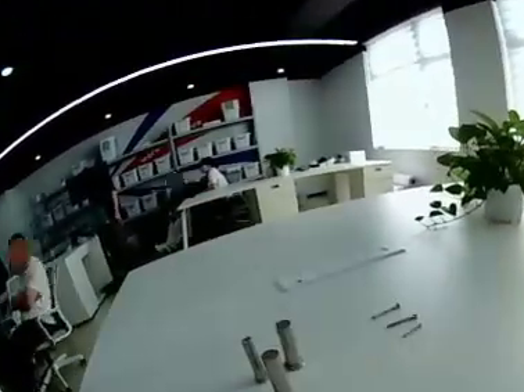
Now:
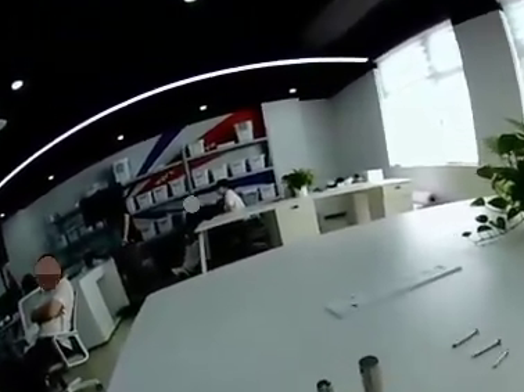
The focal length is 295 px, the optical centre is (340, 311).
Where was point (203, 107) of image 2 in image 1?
[190, 85]
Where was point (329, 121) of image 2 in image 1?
[317, 100]
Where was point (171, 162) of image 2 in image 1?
[157, 140]
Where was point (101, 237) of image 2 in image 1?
[87, 215]
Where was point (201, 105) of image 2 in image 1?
[189, 84]
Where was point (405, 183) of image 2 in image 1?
[385, 165]
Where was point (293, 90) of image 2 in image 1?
[281, 70]
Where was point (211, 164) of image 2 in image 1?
[196, 142]
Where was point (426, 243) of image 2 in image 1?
[381, 226]
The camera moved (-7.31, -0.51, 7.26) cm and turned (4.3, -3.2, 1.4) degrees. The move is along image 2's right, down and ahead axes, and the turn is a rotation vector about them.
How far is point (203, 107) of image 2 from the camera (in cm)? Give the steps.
Same point in image 1: (190, 85)
Lens distortion: too large to triangulate
Estimated depth ~ 382.6 cm
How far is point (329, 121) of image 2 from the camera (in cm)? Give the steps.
Same point in image 1: (317, 100)
Lens distortion: too large to triangulate
Estimated depth ~ 486.0 cm
